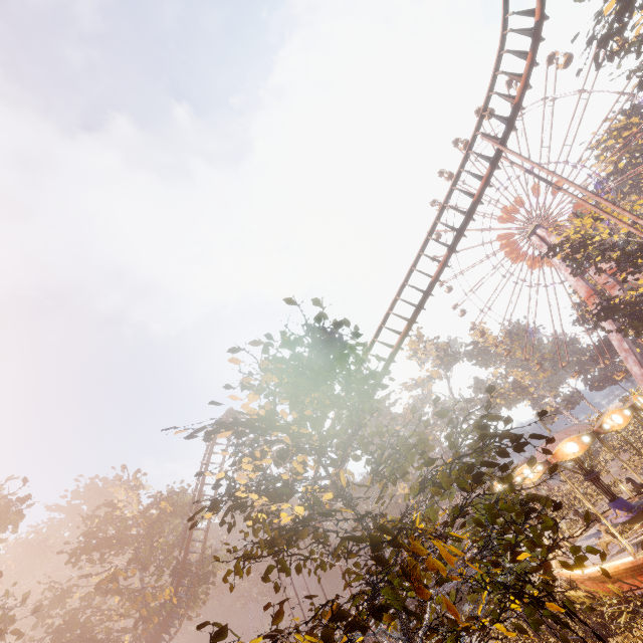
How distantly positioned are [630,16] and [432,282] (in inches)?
1193

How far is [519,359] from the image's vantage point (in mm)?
74375

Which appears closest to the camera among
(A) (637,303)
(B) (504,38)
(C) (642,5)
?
(B) (504,38)

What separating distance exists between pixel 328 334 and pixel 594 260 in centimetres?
3684

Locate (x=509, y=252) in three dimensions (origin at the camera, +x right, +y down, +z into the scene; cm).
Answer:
(3023, -1104, 5159)

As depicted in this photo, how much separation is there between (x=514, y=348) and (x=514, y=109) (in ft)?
249

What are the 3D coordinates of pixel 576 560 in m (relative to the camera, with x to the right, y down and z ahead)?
(2.70, 2.53, 3.40)

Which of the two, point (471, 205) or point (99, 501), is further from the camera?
point (99, 501)

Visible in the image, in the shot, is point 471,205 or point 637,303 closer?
point 471,205

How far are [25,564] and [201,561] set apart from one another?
134 feet

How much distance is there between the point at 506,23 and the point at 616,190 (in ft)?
234

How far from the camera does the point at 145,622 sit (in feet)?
83.5

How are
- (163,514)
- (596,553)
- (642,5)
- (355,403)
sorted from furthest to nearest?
1. (163,514)
2. (642,5)
3. (355,403)
4. (596,553)

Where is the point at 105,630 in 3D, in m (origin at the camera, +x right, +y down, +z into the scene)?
(-16.06, 23.02, 23.95)

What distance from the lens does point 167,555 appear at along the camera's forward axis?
31500 millimetres

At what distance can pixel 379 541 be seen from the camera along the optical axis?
2816 millimetres

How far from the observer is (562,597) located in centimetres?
1520

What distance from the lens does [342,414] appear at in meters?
5.11

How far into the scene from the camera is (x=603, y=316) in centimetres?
2906

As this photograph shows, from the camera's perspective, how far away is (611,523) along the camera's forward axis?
1395 centimetres

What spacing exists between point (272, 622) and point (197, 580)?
107 feet

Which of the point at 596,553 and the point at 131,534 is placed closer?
the point at 596,553

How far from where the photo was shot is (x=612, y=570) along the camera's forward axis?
448 inches
